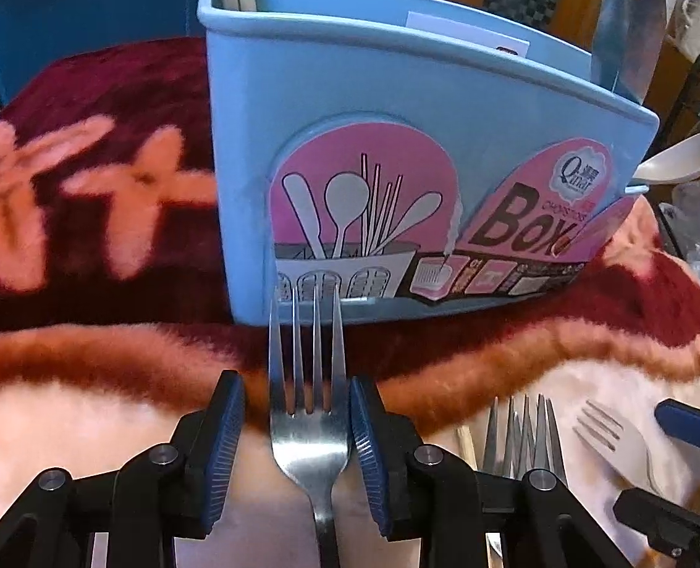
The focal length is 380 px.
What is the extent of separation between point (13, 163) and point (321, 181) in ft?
0.706

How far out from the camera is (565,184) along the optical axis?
0.108 meters

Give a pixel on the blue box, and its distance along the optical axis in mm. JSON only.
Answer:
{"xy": [371, 121], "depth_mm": 77}

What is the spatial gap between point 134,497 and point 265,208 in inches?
2.95

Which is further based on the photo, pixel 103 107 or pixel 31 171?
pixel 103 107

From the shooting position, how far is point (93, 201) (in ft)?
0.506

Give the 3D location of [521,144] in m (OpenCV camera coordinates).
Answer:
(0.046, -0.036, 0.089)

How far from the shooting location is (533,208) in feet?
0.372

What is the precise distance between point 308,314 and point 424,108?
0.256 feet

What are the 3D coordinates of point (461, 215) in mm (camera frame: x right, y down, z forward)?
(33, -20, 108)

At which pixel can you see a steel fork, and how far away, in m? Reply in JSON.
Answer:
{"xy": [309, 417], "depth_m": 0.114}

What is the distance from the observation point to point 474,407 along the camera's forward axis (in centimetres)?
13.1

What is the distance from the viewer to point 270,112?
0.073 m

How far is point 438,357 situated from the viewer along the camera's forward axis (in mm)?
142

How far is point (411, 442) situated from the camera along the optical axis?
8.7 cm

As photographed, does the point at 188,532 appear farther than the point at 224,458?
No

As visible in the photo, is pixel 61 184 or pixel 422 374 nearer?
pixel 422 374

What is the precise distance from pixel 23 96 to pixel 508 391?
397mm

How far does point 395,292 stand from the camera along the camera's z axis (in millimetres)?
133
